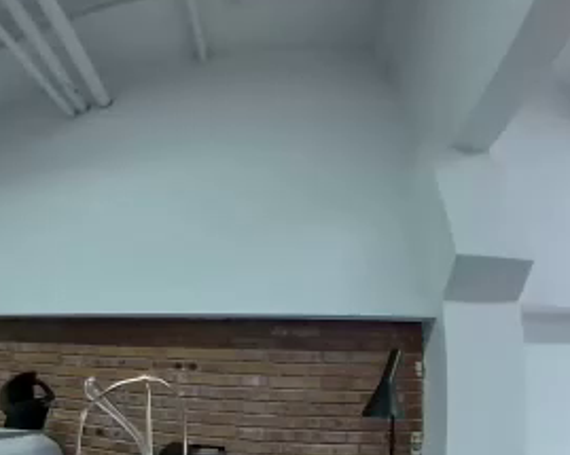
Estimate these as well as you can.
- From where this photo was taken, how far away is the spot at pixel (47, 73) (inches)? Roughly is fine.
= 66
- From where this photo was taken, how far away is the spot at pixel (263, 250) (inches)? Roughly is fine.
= 57
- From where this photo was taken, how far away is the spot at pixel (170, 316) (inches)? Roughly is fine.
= 51
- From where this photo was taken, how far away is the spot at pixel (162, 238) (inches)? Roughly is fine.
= 57
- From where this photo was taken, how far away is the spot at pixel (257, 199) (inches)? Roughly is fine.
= 62
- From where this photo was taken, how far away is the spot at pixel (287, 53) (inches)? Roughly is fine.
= 82
